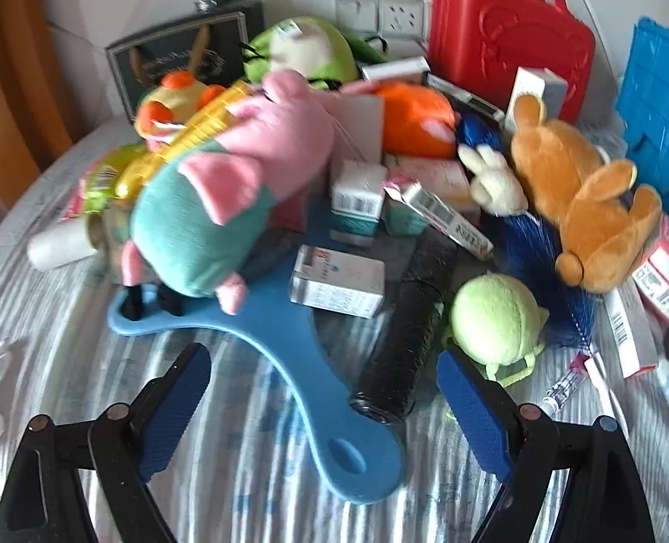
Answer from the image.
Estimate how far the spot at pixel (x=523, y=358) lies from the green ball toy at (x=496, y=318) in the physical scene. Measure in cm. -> 6.1 centimeters.
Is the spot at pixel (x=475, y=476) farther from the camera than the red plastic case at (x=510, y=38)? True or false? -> False.
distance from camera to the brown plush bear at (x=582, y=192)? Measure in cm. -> 18.9 centimeters.
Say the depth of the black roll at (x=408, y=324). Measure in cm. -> 18.5 centimeters.
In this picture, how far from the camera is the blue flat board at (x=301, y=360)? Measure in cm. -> 19.5 centimeters.
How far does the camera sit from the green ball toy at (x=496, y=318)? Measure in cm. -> 17.3 centimeters.
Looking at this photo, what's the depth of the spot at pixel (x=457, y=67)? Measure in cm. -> 35.9 centimeters.
